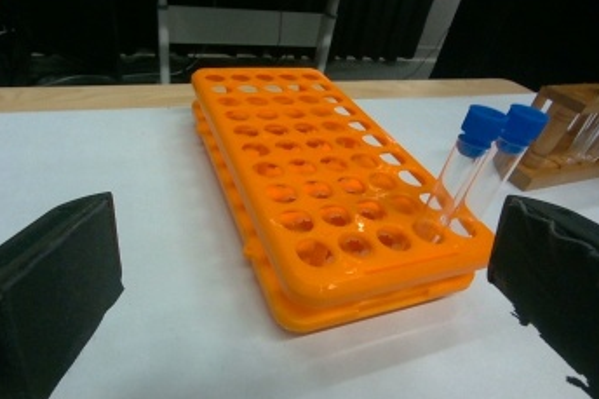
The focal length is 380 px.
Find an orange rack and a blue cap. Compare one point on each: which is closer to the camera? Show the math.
Orange rack: pixel (328, 187), depth ≈ 22.3 cm
Blue cap: pixel (484, 121), depth ≈ 15.8 cm
Comparison: 15.8 < 22.3
Closer to the camera: blue cap
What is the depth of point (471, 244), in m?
0.197
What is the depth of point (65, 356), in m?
0.068
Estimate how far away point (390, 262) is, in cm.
18.0
